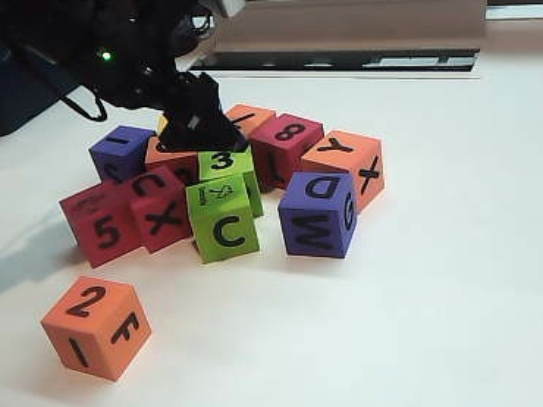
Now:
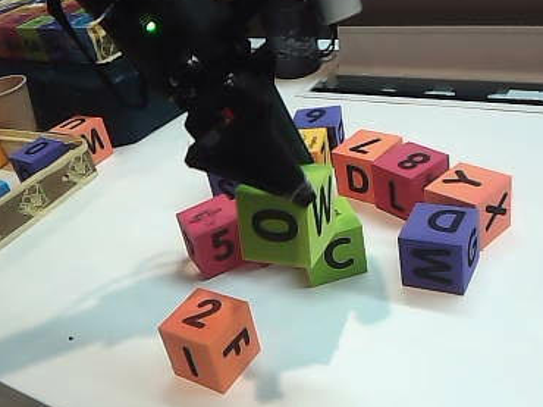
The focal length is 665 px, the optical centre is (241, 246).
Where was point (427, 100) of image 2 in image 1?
[300, 72]
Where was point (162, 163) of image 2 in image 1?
[41, 152]
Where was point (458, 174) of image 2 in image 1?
[332, 141]
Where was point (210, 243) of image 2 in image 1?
[93, 231]
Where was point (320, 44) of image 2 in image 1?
[195, 22]
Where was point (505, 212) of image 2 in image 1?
[378, 175]
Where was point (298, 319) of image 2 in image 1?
[187, 298]
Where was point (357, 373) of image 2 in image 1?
[247, 345]
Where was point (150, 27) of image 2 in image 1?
moved
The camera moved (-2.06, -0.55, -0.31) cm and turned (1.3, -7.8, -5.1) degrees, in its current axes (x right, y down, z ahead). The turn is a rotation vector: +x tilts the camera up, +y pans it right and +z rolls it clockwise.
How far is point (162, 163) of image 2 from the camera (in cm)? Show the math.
Same point in image 1: (41, 152)
Lens distortion: small
Without the rotation = (41, 152) rotated by (-1.3, 7.8, 5.1) degrees = (145, 157)
Shift in x = 145 - 162 = -17 px
Pixels from centre = 145 - 241 = -96 px
Depth = (focal length * move right - pixels from centre * move ahead) / shift = (665 * (-2.06) - (-96) * (-0.31)) / (-17) = (-1369.9 - 29.76) / (-17) = -1399.66 / (-17) = 82.3 cm
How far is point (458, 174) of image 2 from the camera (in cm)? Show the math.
Same point in image 1: (332, 141)
Lens distortion: small
Without the rotation = (332, 141) rotated by (-1.3, 7.8, 5.1) degrees = (435, 166)
Shift in x = 435 - 458 = -23 px
Pixels from centre = 435 - 241 = 194 px
Depth = (focal length * move right - pixels from centre * move ahead) / shift = (665 * (-2.06) - 194 * (-0.31)) / (-23) = (-1369.9 - (-60.14)) / (-23) = -1309.76 / (-23) = 56.9 cm
